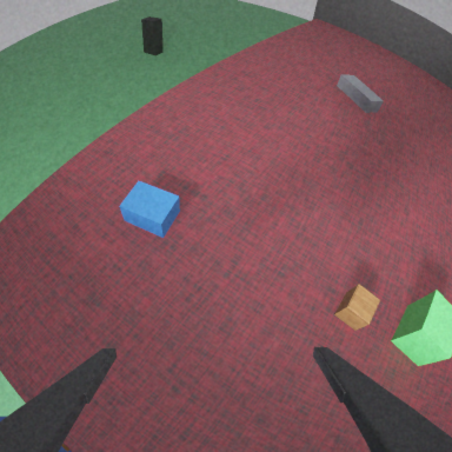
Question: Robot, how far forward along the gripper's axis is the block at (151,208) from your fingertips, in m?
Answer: 0.132 meters ahead.

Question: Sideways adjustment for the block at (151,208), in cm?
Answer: About 5.4 centimeters left, I think.

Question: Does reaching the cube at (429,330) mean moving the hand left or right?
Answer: The cube at (429,330)? right.

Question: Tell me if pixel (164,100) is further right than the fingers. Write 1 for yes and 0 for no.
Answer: 0

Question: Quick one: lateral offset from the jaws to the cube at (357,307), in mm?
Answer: Around 114 millimeters right.

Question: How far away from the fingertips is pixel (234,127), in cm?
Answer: About 29.0 centimeters from pixel (234,127).

